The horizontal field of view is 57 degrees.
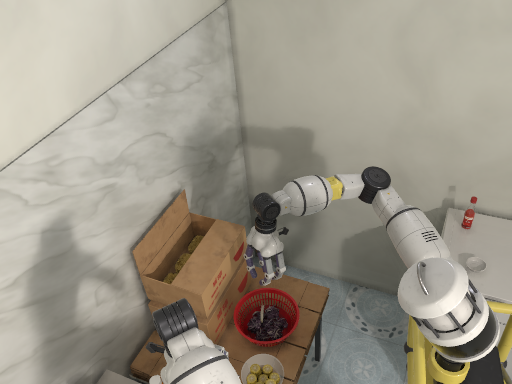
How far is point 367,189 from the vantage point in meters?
1.860

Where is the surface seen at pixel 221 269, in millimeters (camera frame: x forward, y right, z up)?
(2014, -149, -334)

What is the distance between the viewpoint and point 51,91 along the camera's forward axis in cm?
139.3

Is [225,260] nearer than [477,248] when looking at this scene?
Yes

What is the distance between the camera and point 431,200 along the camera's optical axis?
2459mm

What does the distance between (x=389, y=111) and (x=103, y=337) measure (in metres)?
1.627

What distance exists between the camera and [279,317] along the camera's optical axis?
216.2 centimetres

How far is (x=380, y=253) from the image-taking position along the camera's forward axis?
9.356ft

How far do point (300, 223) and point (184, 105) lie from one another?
1.229m

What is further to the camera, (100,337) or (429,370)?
(100,337)

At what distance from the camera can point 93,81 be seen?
1.544m

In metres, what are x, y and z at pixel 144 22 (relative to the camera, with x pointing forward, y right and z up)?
(1.720, -0.411, 0.625)

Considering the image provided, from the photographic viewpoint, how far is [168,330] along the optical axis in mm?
1032

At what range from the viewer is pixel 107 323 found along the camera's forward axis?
1883mm

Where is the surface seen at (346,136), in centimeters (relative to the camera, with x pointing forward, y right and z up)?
(242.7, 47.0, 28.9)

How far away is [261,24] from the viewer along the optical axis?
7.313ft

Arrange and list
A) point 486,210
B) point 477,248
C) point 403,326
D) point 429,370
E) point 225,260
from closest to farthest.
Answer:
point 429,370 → point 225,260 → point 477,248 → point 486,210 → point 403,326

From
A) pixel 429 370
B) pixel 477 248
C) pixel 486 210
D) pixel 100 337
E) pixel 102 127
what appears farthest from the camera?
pixel 486 210

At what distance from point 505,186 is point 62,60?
1.997 metres

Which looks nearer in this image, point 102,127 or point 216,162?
point 102,127

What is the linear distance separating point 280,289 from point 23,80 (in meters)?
1.505

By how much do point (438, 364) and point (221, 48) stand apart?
66.17 inches

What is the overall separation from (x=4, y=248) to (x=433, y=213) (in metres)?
2.040
